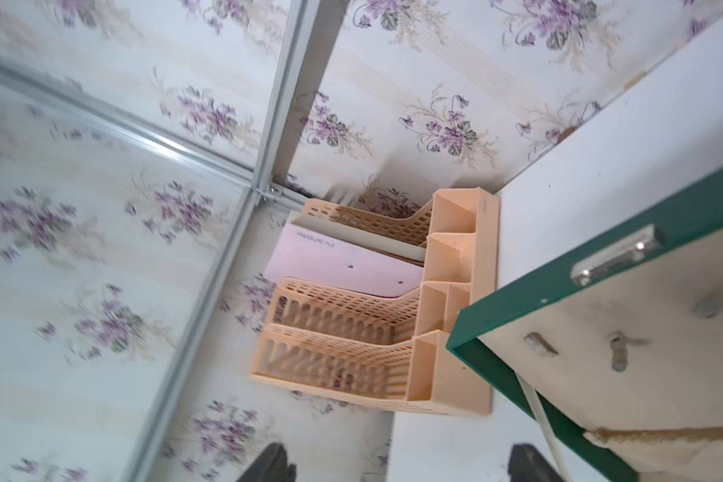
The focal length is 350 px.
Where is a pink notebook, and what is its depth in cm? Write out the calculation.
Pixel: (311, 257)
Edge pixels: (274, 250), (405, 293)
Size in the image = sqrt((405 - 274)**2 + (293 - 250)**2) = 138 px
Physical size ~ 22.0 cm
Distance = focal length * physical size / size in the image = 350 * 22.0 / 138 = 55.8 cm
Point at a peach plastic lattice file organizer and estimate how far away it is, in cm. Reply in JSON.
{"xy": [356, 348], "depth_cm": 64.3}
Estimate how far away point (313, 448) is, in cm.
63.6
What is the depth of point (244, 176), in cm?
70.7
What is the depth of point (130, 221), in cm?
62.1
